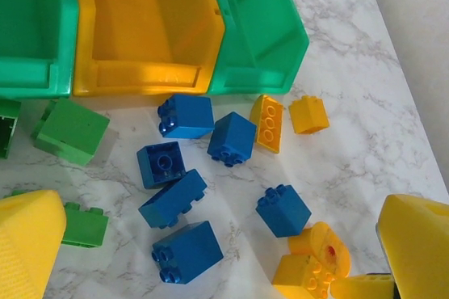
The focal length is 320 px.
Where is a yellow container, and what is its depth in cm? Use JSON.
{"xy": [152, 43], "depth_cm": 32.3}
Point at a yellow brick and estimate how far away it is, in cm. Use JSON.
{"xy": [308, 114], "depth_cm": 38.8}
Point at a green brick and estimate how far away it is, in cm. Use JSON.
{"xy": [69, 132], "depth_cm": 21.8}
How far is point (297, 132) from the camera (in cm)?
40.1
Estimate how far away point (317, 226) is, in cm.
32.0
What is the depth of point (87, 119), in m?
0.228
